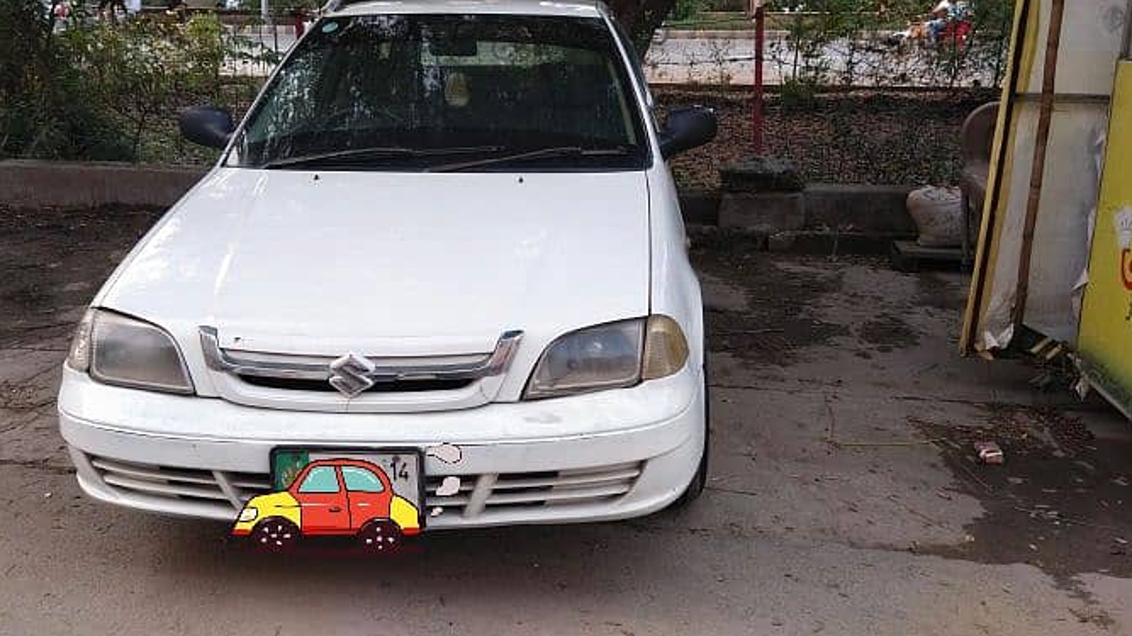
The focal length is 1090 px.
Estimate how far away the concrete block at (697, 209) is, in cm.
687.5
